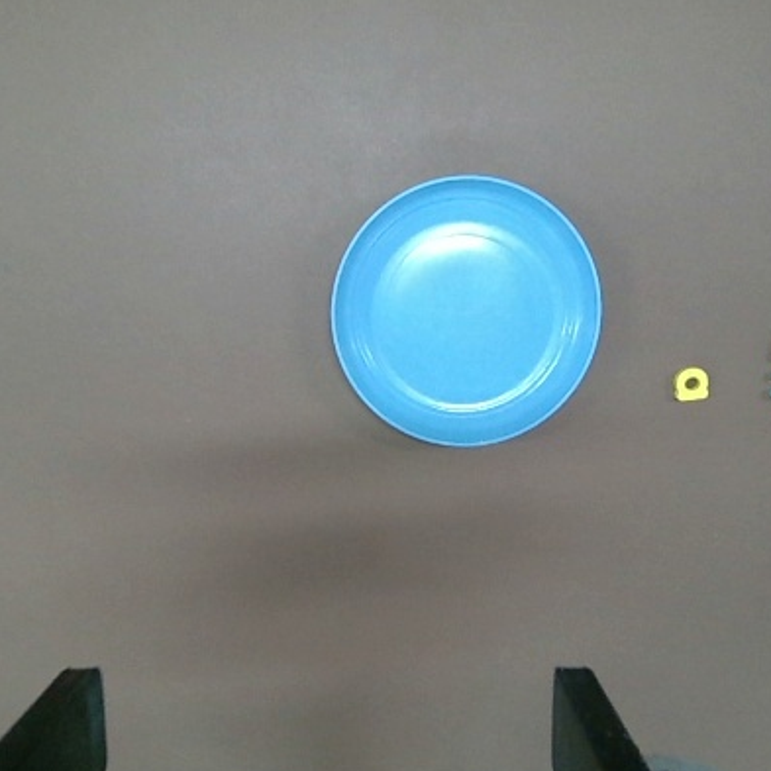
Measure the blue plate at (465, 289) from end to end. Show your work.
Real span ≈ 19.7 cm
Endpoints: (332, 310), (601, 310)
Span in pixels = 601 − 332 = 269 px
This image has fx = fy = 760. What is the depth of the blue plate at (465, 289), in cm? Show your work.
Depth = focal length × real span / span in pixels = 760 × 19.7 / 269 = 55.7 cm
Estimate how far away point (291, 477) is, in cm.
59.5
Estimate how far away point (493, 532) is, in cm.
60.5
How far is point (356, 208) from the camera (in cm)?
56.3
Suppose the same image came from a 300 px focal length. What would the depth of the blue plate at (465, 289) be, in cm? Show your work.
Depth = focal length × real span / span in pixels = 300 × 19.7 / 269 = 22.0 cm
